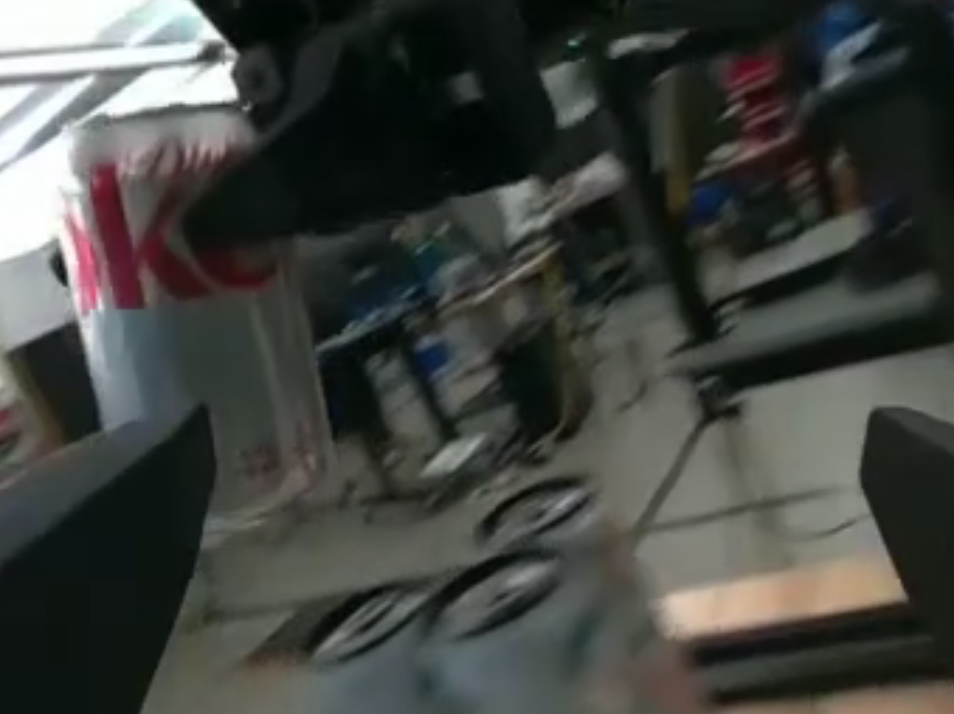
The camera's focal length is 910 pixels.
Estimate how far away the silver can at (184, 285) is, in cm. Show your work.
Real span ≈ 12.1 cm
Opposite edges: (145, 114), (240, 528)
Span in the image = sqrt((240 - 145)^2 + (528 - 114)^2) = 425 px
Depth = focal length * real span / span in the image = 910 * 12.1 / 425 = 25.9 cm
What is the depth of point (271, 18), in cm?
32.2
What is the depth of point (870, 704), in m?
0.61
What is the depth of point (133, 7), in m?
4.12
